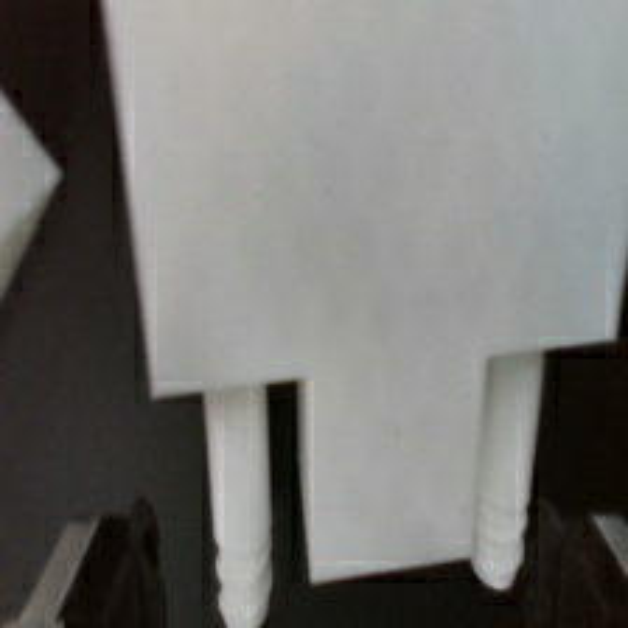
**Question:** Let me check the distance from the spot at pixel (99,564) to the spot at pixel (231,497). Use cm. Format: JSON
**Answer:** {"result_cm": 4.0}

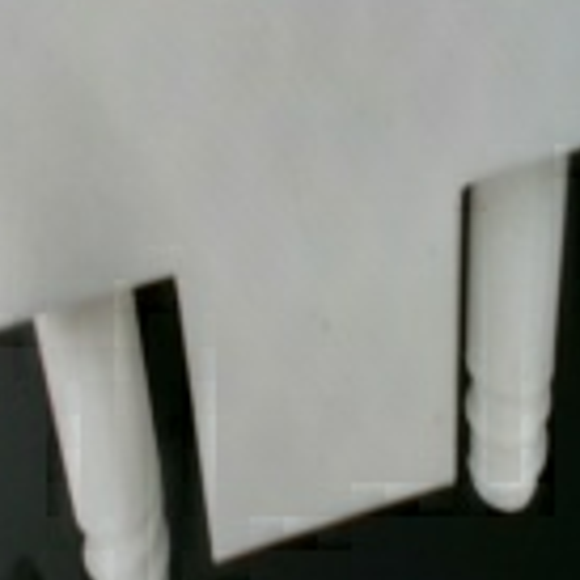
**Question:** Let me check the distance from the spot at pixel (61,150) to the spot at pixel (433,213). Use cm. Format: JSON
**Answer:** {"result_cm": 5.0}

